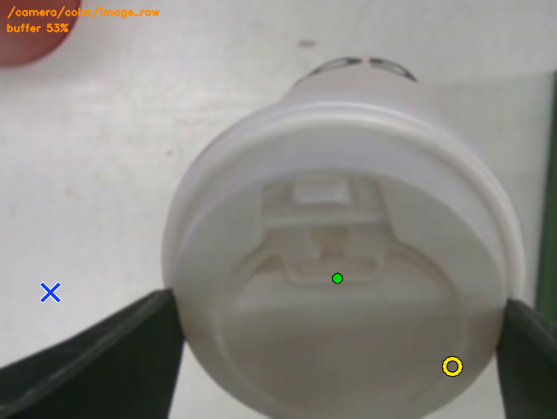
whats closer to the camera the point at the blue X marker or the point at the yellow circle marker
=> the point at the yellow circle marker
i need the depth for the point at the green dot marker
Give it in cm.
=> Around 14.1 cm.
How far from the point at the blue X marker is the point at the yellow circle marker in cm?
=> ~36.7 cm
